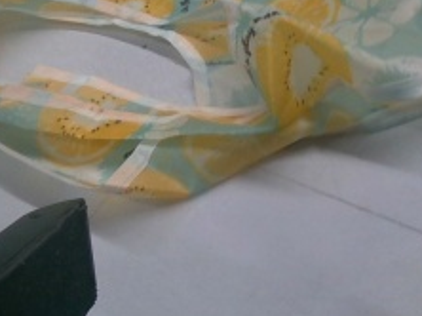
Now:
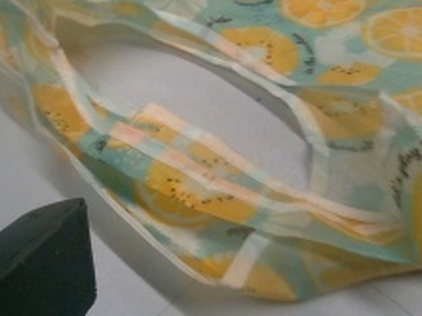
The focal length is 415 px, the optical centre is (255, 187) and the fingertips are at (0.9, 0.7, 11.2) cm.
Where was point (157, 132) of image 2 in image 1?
[46, 87]
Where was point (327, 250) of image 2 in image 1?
[204, 140]
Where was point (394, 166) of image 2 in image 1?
[241, 51]
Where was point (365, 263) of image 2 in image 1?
[242, 145]
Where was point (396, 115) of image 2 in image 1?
[235, 8]
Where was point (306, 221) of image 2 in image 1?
[184, 122]
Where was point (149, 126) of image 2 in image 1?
[38, 84]
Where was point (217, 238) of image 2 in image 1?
[115, 164]
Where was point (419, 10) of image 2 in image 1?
out of view
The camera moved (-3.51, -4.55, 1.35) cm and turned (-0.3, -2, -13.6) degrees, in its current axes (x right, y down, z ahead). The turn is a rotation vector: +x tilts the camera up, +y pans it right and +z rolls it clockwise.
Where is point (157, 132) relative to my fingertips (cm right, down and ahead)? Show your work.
In image 1: (46, 87)
Lens distortion: small
With the camera's turn undone = (46, 87) rotated by (0.3, 2, 13.6) degrees = (92, 42)
Parallax in y = 42 − 132 = -90 px
Pixels from centre = 42 − 187 = -145 px
Depth = (focal length × move down − pixels from centre × move ahead) ÷ parallax = (415 × (-4.55) − (-145) × 1.35) ÷ (-90) = (-1888.25 − (-195.75)) ÷ (-90) = -1692.5 ÷ (-90) = 18.8 cm
Right of the camera = (x − centre x) × depth ÷ focal length = (157 − 255) × 18.8 ÷ 415 = -4.4 cm
Down from the camera = (y − centre y) × depth ÷ focal length = (132 − 187) × 18.8 ÷ 415 = -2.5 cm
Offset = (right, down, depth) − fingertips = (-4.4, -2.5, 18.8) − (0.9, 0.7, 11.2) = (-5.3, -3.2, 7.6) cm
Is that point where the fingertips would close? no
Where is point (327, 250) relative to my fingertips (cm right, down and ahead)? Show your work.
In image 1: (204, 140)
Lens distortion: small
With the camera's turn undone = (204, 140) rotated by (0.3, 2, 13.6) degrees = (231, 129)
Parallax in y = 129 − 250 = -121 px
Pixels from centre = 129 − 187 = -58 px
Depth = (focal length × move down − pixels from centre × move ahead) ÷ parallax = (415 × (-4.55) − (-58) × 1.35) ÷ (-121) = (-1888.25 − (-78.3)) ÷ (-121) = -1809.95 ÷ (-121) = 15.0 cm
Right of the camera = (x − centre x) × depth ÷ focal length = (327 − 255) × 15.0 ÷ 415 = 2.6 cm
Down from the camera = (y − centre y) × depth ÷ focal length = (250 − 187) × 15.0 ÷ 415 = 2.3 cm
Offset = (right, down, depth) − fingertips = (2.6, 2.3, 15.0) − (0.9, 0.7, 11.2) = (1.7, 1.6, 3.8) cm
Is that point where the fingertips would close? no
